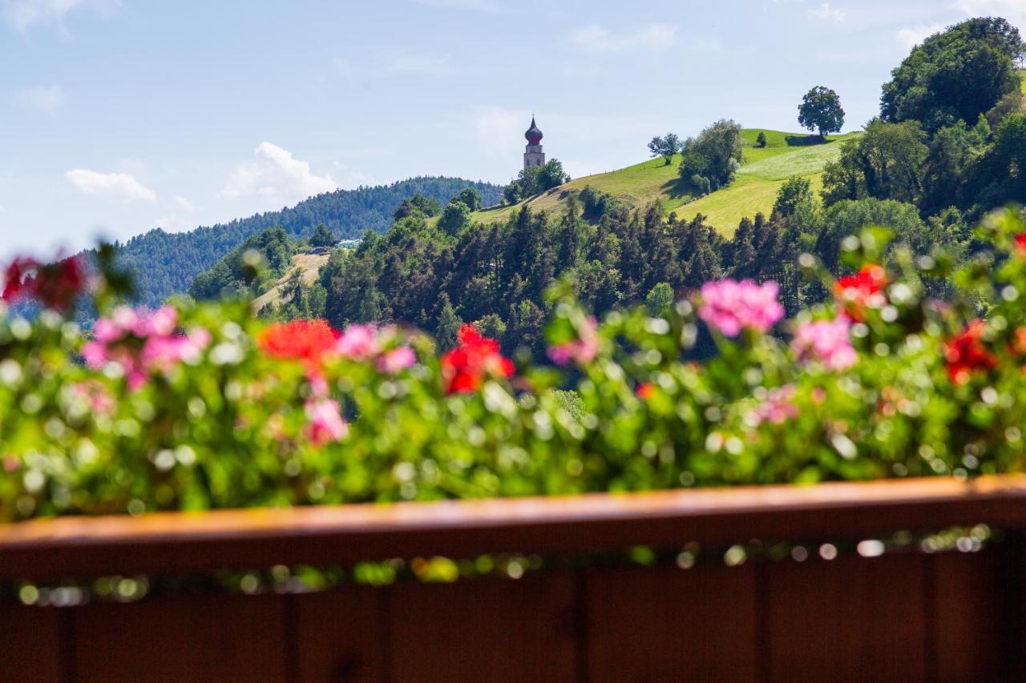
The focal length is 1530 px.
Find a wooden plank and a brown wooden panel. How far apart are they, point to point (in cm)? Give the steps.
Wooden plank: pixel (183, 640), depth ≈ 132.8 cm
Brown wooden panel: pixel (483, 630), depth ≈ 137.3 cm
Offset across the image ≈ 26.0 cm
Depth offset = 137.3 - 132.8 = 4.5 cm
Straight-line distance = √(offset across the image² + depth offset²) = √(26.0² + 4.5²) = 26.4 cm
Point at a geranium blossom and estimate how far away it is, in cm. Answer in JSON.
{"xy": [143, 343], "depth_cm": 136.7}
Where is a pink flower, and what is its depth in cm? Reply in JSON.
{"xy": [740, 306], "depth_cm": 152.0}
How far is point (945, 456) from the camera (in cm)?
148.3
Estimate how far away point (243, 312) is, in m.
1.407
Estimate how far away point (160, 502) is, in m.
1.332
